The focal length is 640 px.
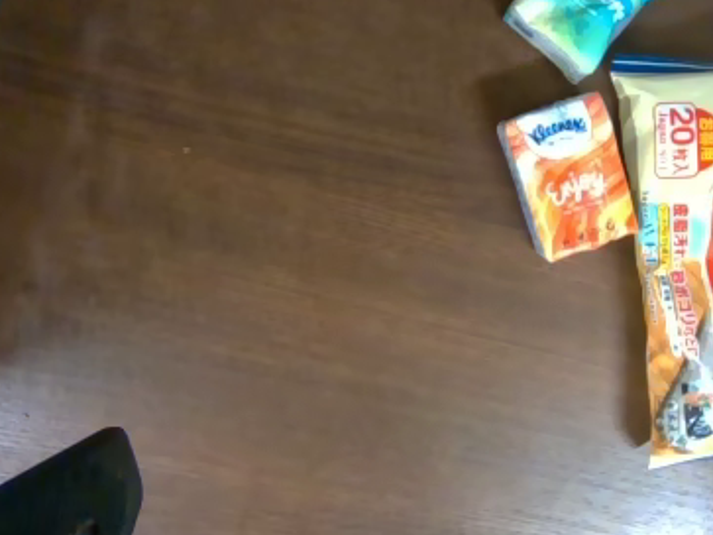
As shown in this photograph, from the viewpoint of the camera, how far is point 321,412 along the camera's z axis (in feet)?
1.157

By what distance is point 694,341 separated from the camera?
12.03 inches

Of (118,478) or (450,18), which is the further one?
(450,18)

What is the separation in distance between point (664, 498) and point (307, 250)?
248 mm

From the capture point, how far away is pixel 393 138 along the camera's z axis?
33.2 cm

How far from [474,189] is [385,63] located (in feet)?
0.262

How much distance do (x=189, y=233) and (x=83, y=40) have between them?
0.352 ft

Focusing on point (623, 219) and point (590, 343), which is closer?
point (623, 219)

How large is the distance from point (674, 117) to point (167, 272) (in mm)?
268

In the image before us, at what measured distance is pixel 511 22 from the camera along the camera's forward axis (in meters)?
0.310

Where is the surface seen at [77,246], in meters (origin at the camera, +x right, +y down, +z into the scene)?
(-0.139, -0.011, 0.346)

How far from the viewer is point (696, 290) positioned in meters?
0.307

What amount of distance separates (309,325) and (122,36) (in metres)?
0.172

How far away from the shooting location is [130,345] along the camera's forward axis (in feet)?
1.154

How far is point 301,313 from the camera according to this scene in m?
0.346

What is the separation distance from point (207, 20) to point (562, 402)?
0.903ft

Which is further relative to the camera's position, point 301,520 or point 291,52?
point 301,520

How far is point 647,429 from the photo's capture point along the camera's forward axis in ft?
1.138

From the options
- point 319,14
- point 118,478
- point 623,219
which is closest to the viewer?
point 118,478

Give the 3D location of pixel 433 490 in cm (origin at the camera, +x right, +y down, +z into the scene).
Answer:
(4.3, 12.3, 35.6)

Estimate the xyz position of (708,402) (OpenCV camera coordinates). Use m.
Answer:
(0.178, 0.069, 0.303)

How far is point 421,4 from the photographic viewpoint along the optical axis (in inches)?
12.70

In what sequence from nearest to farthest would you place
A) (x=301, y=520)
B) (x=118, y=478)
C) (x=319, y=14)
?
(x=118, y=478) → (x=319, y=14) → (x=301, y=520)
